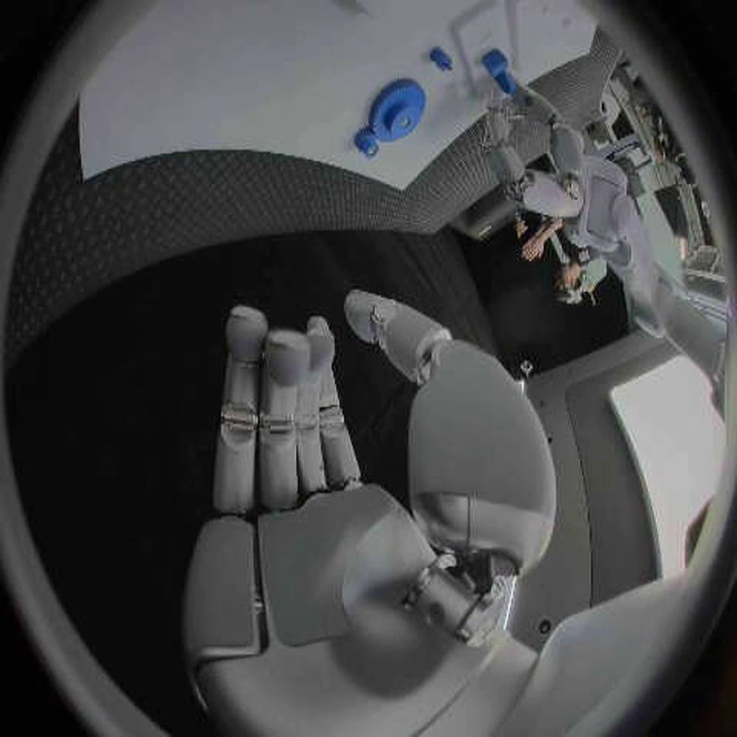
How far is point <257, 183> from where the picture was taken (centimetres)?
15.4
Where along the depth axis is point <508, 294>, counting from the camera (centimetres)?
265.1
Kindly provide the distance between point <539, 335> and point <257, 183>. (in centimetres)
417.2
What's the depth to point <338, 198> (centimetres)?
24.9
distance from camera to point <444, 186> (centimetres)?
36.0
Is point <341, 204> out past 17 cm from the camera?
yep
